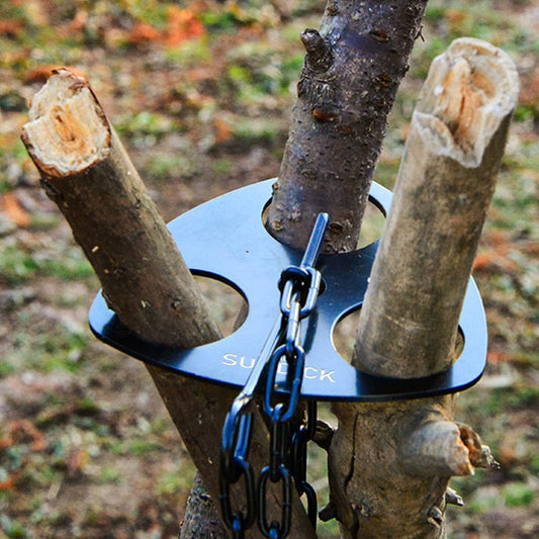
<question>Give me the longest visible dimension of the black metal plate. I need it in mm.</question>
<answer>159</answer>
<question>Hey, how wide's the cut branch end at [66, 126]? I need it in mm.</question>
<answer>35</answer>
<question>distance from camera to the cut branch end at [66, 126]? I need it in mm.</question>
<answer>398</answer>
<question>What's nearer the camera in this picture, the wooden stick at [136, 264] or the black metal plate?</question>
<answer>wooden stick</answer>
<question>From this vantage point, how far off is the metal chain? I need it in mm.</question>
<answer>406</answer>
